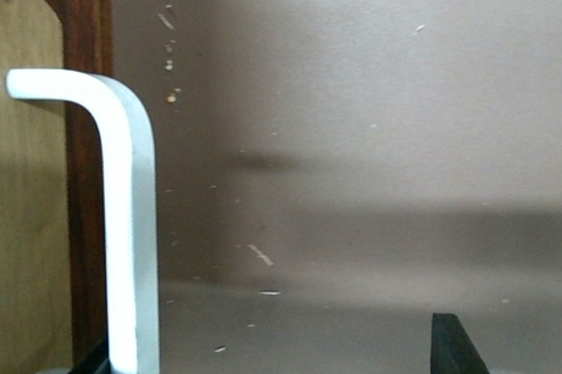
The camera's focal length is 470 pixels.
For the next grasp on the white handle, shift left or shift right?
[A] left
[B] right
Answer: [A] left
Looking at this photo, what's the depth of the white handle?
[A] 7.0 centimeters
[B] 11.2 centimeters
Answer: [B] 11.2 centimeters
How much up or down, in tool terms, separates the jaws' aim from the white handle?
[A] 7.5 centimeters up
[B] 7.5 centimeters down
Answer: [A] 7.5 centimeters up
